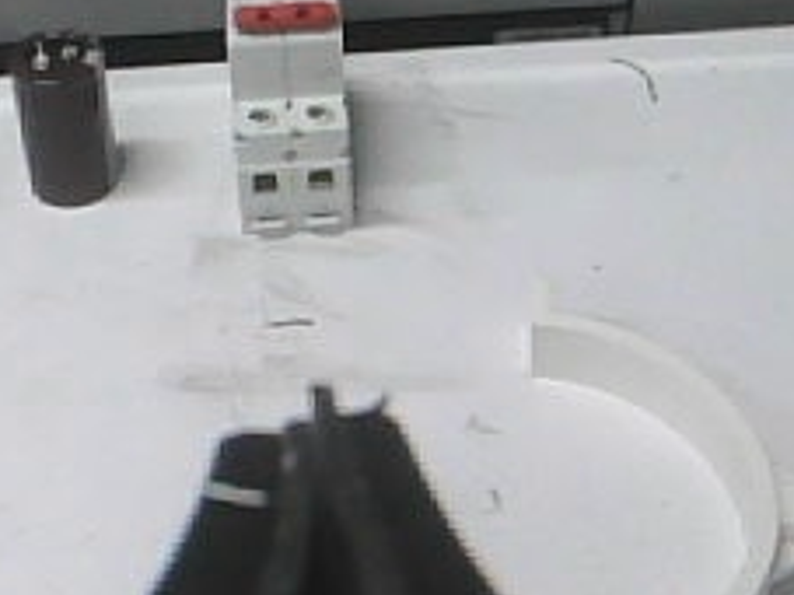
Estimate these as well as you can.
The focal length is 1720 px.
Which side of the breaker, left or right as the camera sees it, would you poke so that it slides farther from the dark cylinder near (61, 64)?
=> left
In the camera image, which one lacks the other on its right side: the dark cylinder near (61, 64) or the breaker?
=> the breaker
